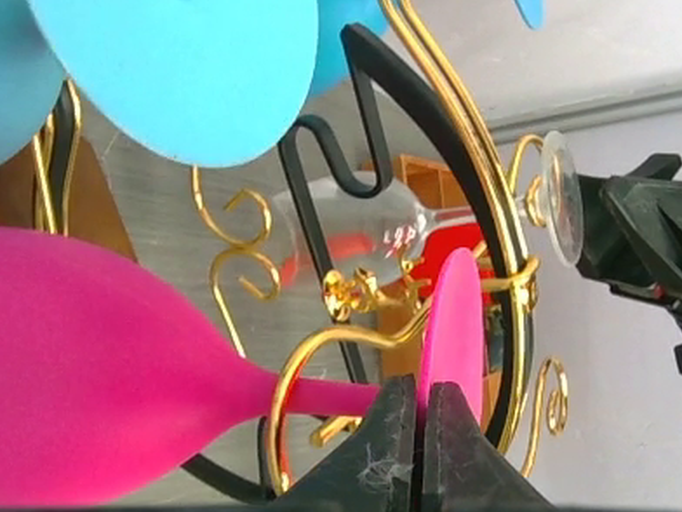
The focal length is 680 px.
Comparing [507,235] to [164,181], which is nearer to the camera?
[507,235]

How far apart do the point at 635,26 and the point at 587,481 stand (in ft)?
1.825

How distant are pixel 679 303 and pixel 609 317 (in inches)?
18.61

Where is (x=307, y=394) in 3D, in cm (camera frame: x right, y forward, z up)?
(-0.8, 16.5, -3.3)

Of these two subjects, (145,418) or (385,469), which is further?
(145,418)

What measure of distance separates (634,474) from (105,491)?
0.811 m

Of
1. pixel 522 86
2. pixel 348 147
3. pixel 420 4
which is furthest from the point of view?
pixel 522 86

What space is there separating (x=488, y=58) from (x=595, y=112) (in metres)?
0.215

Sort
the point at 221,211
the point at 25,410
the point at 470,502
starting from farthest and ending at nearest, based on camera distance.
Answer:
the point at 221,211, the point at 25,410, the point at 470,502

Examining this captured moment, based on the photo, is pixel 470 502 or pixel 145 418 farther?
pixel 145 418

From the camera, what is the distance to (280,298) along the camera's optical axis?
591 mm

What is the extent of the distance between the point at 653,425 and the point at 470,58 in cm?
50.2

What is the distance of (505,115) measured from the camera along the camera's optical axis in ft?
3.070

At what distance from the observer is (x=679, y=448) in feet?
2.594

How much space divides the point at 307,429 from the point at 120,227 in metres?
0.252

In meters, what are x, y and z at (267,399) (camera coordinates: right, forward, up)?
(-0.018, 0.170, -0.036)

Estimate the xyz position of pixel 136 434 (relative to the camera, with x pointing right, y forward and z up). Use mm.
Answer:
(-48, 165, -42)

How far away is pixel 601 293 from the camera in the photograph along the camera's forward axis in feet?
2.837

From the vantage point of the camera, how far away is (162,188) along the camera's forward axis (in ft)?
1.634

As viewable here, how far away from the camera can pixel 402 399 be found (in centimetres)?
12.6

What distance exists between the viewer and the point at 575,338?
87.7 cm

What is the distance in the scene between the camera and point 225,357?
0.568 feet

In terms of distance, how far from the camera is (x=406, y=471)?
0.091 metres
